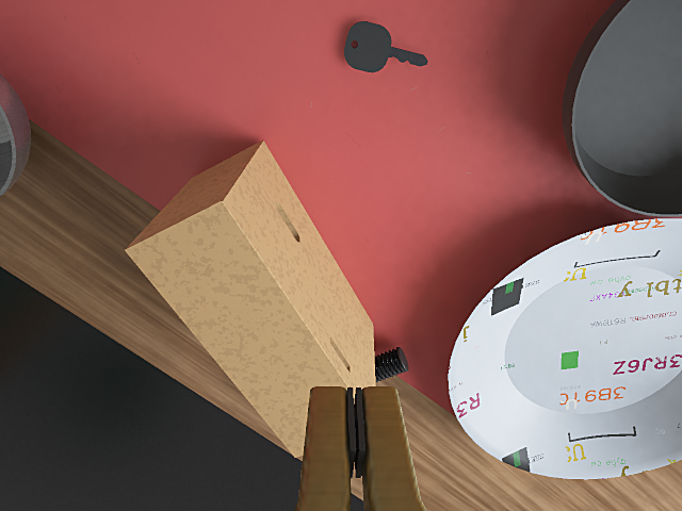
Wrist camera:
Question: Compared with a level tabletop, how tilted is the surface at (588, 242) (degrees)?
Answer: 30°.

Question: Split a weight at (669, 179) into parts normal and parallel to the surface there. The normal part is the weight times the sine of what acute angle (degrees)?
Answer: 37°.

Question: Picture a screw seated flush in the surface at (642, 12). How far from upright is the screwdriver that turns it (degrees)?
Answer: 0°.

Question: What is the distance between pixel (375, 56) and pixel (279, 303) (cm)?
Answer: 14.9cm.

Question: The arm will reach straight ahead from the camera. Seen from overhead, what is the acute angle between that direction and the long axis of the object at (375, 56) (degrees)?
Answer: 81°.

